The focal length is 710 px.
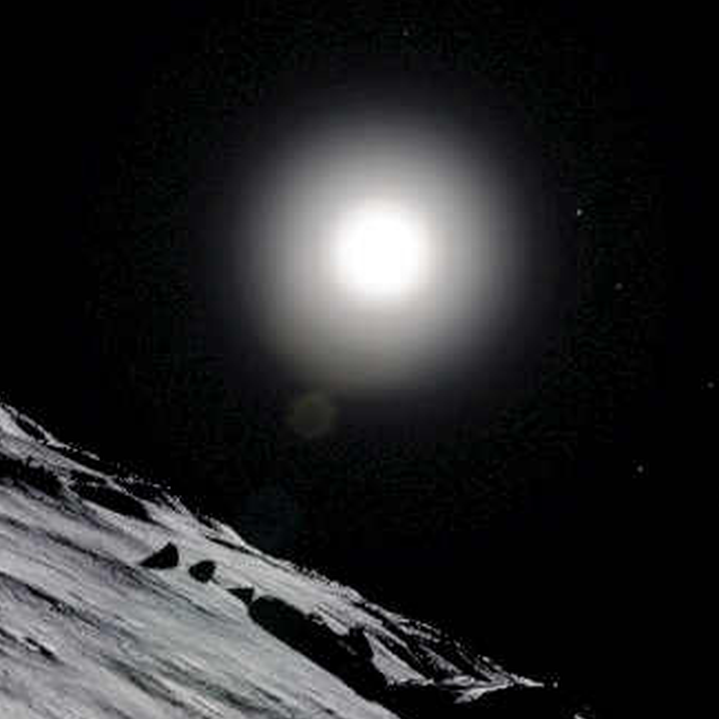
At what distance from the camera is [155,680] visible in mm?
16310

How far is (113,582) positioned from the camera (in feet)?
91.9

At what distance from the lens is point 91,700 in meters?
12.4

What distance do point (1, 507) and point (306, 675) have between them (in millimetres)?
17618

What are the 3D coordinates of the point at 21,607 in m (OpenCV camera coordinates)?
(-8.71, 6.44, 16.66)

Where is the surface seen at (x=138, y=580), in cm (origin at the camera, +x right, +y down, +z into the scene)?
(-1062, 1077, 3171)

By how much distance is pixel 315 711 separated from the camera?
74.4ft

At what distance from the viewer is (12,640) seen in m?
13.6

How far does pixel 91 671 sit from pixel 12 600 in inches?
162

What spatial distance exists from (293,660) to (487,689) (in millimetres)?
13662

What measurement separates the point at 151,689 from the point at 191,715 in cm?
123

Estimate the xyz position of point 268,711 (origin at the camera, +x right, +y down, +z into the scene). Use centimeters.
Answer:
(-266, 1036, 1913)

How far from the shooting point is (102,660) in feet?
51.3

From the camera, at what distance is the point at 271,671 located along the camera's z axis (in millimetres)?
25726

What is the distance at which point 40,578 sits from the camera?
2168 cm

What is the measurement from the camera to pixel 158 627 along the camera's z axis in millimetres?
23432
